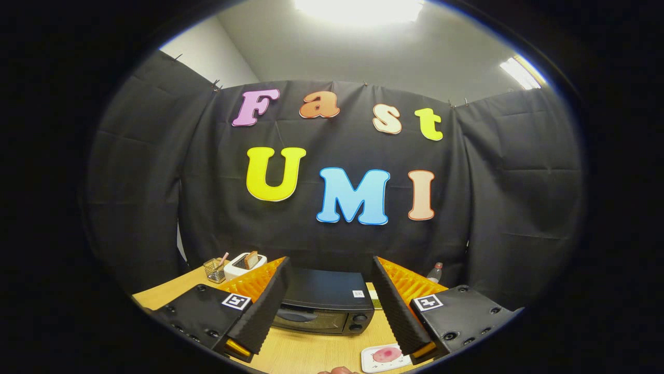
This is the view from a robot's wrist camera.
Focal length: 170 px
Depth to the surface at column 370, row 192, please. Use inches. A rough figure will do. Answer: 31 in or so.
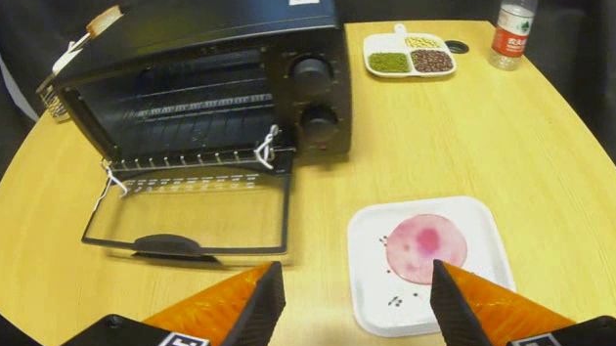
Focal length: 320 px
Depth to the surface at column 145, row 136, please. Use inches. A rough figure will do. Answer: 18 in or so.
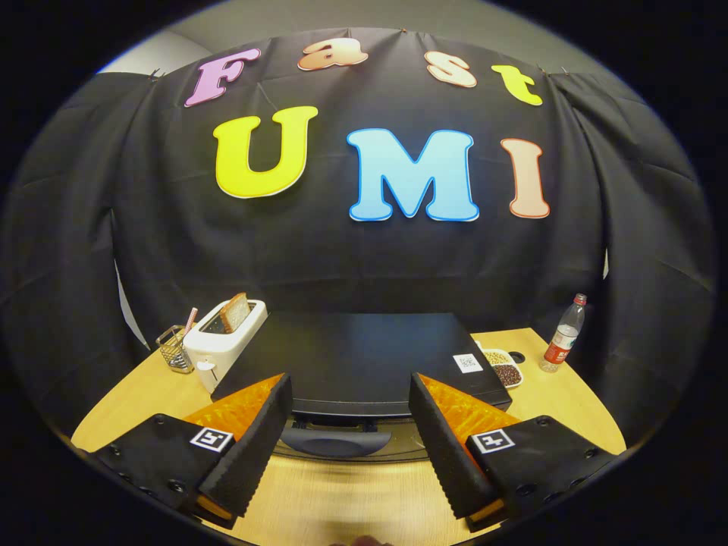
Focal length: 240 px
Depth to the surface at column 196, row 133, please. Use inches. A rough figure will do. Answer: 19 in or so.
